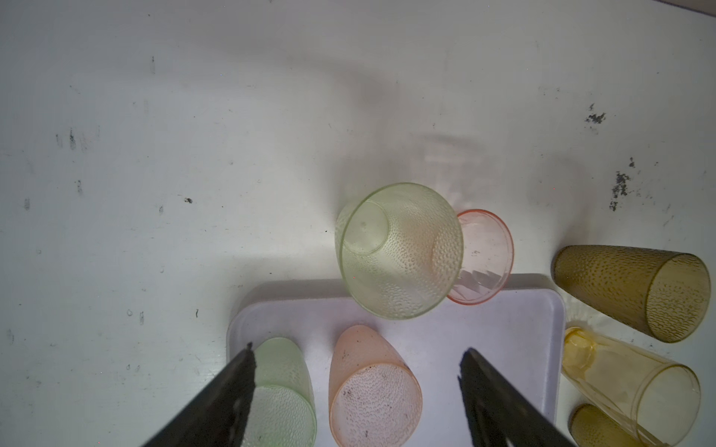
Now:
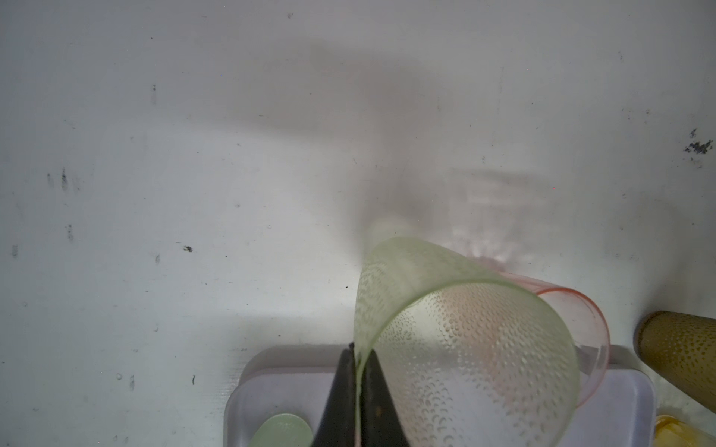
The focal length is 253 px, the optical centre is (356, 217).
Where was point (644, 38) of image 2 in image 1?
[554, 31]
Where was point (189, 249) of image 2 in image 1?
[189, 201]
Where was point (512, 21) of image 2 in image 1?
[454, 13]
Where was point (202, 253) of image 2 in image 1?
[201, 204]
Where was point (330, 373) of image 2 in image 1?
[314, 299]
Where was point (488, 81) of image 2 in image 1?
[435, 61]
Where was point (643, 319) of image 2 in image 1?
[557, 252]
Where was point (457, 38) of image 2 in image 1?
[410, 25]
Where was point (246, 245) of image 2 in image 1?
[239, 197]
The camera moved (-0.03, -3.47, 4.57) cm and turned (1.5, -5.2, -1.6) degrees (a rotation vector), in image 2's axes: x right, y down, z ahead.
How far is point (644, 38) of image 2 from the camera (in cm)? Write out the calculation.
In image 1: (554, 31)
Lens distortion: small, but non-square pixels can throw off triangulation
Estimated depth ≈ 22.0 cm
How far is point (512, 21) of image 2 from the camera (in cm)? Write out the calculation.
In image 1: (454, 13)
Lens distortion: small, but non-square pixels can throw off triangulation
Estimated depth ≈ 20.7 cm
